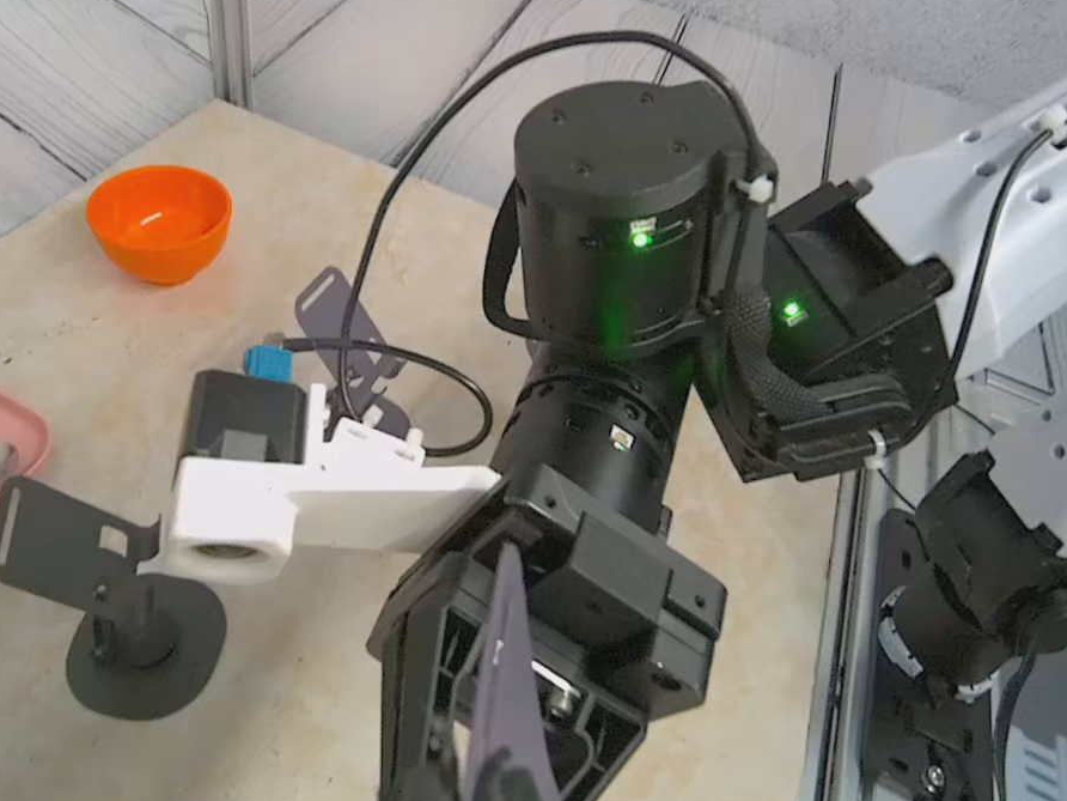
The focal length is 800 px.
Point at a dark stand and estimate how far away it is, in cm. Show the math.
Position in the image: (142, 655)
Edges: (34, 480), (186, 706)
Size in pixels = √((186 − 34)² + (706 − 480)²) = 272 px
Physical size ≈ 14.3 cm
Depth = focal length × physical size ÷ size in pixels = 800 × 14.3 ÷ 272 = 42.1 cm
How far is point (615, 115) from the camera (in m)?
0.23
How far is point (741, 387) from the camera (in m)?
0.26
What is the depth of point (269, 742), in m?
0.43
